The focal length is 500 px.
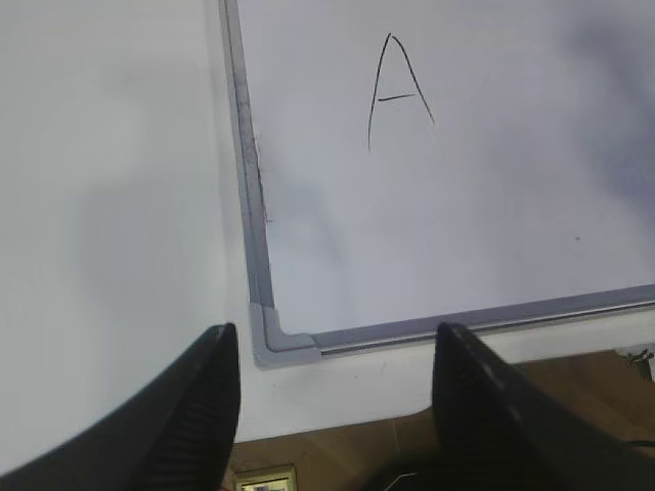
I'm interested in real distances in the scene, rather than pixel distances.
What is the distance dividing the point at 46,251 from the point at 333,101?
0.262 m

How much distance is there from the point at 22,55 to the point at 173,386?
1.604 ft

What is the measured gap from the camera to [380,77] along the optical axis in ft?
1.510

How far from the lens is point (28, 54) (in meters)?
0.464

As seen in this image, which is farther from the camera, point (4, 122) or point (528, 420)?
point (4, 122)

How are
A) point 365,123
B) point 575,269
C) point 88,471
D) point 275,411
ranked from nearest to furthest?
point 88,471, point 275,411, point 575,269, point 365,123

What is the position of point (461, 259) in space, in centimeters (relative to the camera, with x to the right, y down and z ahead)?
(10.3, 2.4, 39.1)

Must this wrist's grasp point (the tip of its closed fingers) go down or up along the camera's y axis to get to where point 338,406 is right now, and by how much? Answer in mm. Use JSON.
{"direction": "down", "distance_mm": 91}

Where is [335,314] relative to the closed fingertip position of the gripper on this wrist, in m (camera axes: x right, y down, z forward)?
(0.003, 0.031, 0.250)

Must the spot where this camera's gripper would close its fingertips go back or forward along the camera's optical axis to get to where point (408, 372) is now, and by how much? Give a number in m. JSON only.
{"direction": "forward", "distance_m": 0.241}

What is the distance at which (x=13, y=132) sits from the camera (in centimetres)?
43.0

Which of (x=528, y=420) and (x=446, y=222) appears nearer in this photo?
(x=528, y=420)

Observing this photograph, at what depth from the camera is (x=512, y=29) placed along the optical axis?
0.488 m

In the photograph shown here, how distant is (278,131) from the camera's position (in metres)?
0.434

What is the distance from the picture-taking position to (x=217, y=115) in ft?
1.454

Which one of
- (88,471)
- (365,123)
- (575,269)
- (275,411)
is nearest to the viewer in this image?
(88,471)

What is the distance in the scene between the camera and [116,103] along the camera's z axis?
0.445 m

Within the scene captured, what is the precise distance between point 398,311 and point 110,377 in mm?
208

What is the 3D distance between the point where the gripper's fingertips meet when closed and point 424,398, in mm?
262

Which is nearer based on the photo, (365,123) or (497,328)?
(497,328)

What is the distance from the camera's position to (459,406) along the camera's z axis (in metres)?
0.101

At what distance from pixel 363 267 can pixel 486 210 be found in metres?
0.113

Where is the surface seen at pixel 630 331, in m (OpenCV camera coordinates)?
(0.228, 0.077, 0.381)

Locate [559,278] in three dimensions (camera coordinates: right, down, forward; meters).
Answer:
(0.177, 0.038, 0.387)

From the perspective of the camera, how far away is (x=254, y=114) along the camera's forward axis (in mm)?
440

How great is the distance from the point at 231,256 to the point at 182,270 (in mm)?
38
